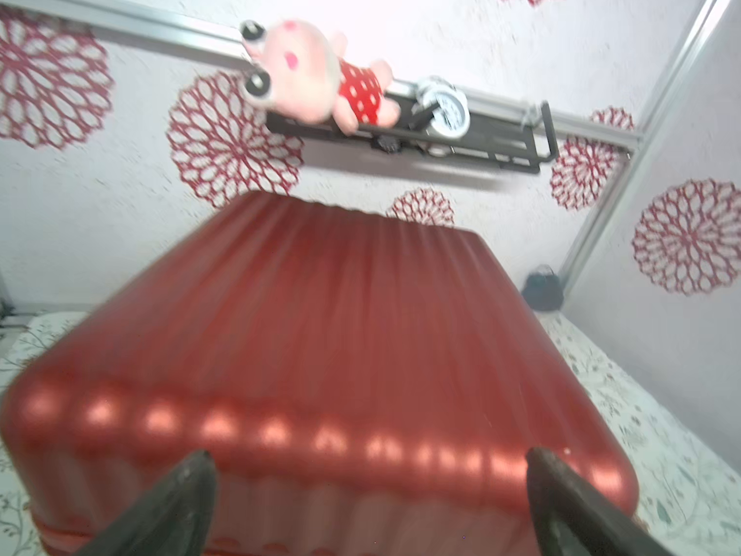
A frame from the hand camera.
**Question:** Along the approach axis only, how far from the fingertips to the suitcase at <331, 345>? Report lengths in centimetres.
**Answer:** ~13.0 centimetres

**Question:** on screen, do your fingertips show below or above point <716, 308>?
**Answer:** Below

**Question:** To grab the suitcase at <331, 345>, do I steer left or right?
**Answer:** Left

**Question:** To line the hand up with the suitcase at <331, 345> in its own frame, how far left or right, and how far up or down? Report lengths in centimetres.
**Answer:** Left by 3.5 centimetres, then down by 5.8 centimetres

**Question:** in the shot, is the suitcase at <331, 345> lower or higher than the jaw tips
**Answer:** Higher

